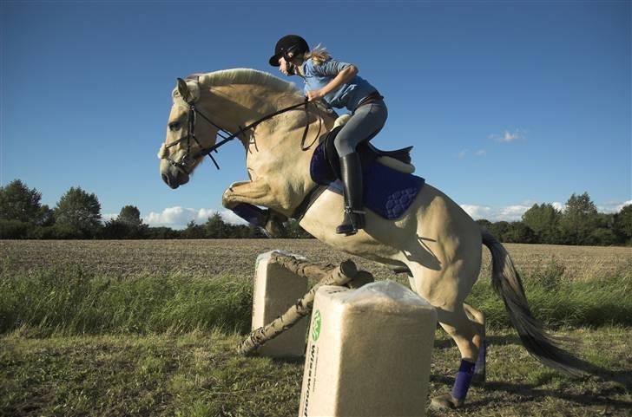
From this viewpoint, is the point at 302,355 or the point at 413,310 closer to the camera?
the point at 413,310

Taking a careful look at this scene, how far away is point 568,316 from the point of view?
23.2 ft

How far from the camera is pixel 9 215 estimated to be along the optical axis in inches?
1893

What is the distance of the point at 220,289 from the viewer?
6.36 m

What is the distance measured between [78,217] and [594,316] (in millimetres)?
55288

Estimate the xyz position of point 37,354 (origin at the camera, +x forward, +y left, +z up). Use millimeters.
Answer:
(4004, 2615, -1371)

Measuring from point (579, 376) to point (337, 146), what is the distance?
9.85 feet

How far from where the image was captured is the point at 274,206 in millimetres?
3328

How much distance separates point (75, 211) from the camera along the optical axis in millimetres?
52125

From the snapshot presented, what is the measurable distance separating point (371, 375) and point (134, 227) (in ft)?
147

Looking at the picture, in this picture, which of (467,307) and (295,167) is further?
(467,307)

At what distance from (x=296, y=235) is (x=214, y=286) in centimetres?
181

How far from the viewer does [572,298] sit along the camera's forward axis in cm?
735

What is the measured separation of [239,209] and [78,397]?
1.82 m

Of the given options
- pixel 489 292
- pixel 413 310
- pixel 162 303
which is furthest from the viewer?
pixel 489 292

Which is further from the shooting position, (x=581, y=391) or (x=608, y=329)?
(x=608, y=329)

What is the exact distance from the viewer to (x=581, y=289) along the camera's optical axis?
8203 millimetres

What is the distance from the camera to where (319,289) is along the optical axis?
2344 mm

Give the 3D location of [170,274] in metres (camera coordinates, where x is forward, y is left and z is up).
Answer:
(6.86, 2.34, -1.06)

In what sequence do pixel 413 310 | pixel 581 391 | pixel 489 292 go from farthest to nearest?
pixel 489 292
pixel 581 391
pixel 413 310

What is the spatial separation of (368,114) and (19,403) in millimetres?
3299

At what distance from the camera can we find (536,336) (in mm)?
3801

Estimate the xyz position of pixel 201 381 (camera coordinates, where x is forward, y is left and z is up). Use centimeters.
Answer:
(349, 94, -142)
